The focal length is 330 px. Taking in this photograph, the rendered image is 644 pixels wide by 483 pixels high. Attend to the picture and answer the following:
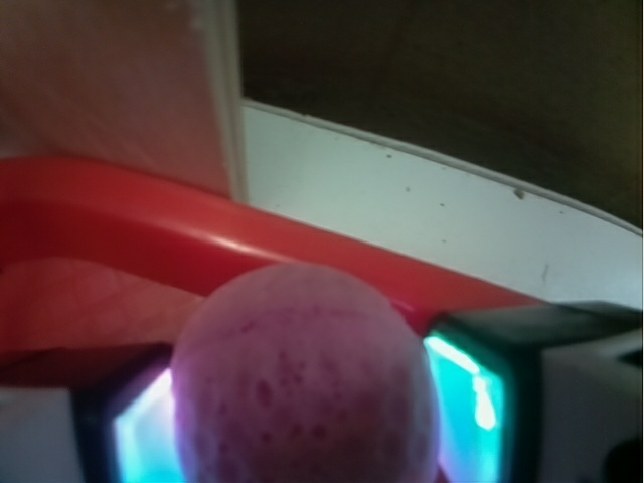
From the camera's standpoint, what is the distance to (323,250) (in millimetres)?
62

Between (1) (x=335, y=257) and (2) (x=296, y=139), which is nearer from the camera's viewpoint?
(1) (x=335, y=257)

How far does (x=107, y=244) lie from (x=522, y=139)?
0.402 feet

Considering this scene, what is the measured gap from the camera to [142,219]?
6.0 centimetres

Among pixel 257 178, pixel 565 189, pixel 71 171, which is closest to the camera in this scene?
pixel 71 171

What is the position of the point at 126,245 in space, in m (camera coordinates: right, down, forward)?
(-0.035, 0.000, 0.064)

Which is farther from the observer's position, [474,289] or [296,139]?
[296,139]

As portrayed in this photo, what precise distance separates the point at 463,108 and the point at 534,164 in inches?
1.29

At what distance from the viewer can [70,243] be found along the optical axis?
0.07 metres

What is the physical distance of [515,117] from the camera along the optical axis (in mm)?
101

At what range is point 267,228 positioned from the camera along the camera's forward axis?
6.2cm

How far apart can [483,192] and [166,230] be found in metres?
0.09

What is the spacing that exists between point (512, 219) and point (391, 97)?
53 millimetres

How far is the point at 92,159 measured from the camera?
0.06 m

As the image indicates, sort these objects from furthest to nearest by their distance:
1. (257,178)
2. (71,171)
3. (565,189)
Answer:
(565,189), (257,178), (71,171)

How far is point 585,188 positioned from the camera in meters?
0.11

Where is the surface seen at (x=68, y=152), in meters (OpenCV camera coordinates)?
(-0.045, -0.018, 0.061)

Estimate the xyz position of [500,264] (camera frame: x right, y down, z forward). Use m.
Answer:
(0.055, 0.005, 0.091)

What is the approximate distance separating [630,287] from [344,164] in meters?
0.10

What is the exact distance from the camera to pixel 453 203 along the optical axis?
96 mm

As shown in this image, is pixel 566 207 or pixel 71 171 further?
pixel 566 207

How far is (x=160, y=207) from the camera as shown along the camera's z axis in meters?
0.06

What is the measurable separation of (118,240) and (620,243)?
0.487 ft
